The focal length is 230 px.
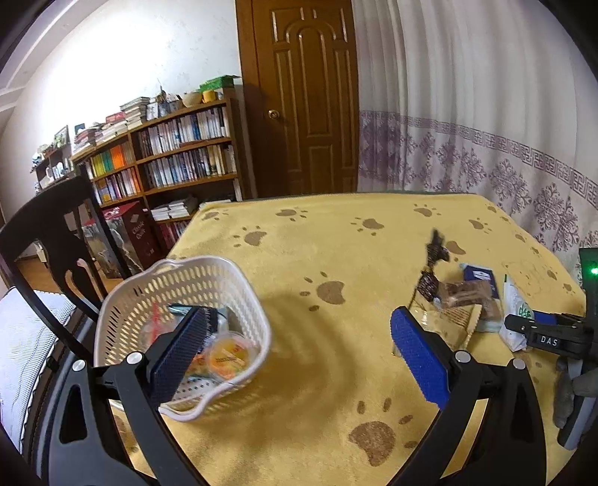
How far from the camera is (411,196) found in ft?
1.723

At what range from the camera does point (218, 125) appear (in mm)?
1323

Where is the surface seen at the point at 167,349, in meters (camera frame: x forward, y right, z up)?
(0.072, -0.050, -0.040)

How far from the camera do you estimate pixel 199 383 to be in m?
0.186

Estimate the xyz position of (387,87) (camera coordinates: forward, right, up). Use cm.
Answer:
(103.0, 52.3, 91.1)

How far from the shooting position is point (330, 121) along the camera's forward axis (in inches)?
58.86

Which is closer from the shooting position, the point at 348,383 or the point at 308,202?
the point at 348,383

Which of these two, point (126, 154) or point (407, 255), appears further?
point (126, 154)

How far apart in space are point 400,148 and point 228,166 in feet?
3.643

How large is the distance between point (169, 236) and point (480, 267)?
1.963 meters

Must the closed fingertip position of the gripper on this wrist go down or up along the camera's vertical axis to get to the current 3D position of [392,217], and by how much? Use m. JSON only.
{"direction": "up", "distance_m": 0.091}

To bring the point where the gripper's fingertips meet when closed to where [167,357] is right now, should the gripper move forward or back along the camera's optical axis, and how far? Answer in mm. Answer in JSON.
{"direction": "back", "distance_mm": 62}

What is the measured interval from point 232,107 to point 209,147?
0.317 metres

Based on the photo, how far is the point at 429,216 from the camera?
1.446 ft

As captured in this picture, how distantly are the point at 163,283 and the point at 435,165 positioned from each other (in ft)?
3.481

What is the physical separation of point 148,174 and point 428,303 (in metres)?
1.899

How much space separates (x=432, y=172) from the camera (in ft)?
2.924

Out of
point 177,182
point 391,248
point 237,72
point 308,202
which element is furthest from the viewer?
point 177,182

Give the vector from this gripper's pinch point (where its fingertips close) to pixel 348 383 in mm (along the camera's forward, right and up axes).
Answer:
(60, 50, -99)

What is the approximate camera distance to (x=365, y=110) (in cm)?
122.1

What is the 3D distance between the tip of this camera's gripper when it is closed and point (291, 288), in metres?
0.175

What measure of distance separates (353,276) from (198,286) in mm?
207

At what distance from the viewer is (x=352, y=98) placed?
1.396 meters

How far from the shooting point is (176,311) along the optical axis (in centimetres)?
20.5

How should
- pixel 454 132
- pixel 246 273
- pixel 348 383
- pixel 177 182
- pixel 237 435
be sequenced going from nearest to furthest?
pixel 237 435 → pixel 348 383 → pixel 246 273 → pixel 454 132 → pixel 177 182

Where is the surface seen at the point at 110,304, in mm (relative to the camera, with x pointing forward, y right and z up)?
(183, -201, -65)
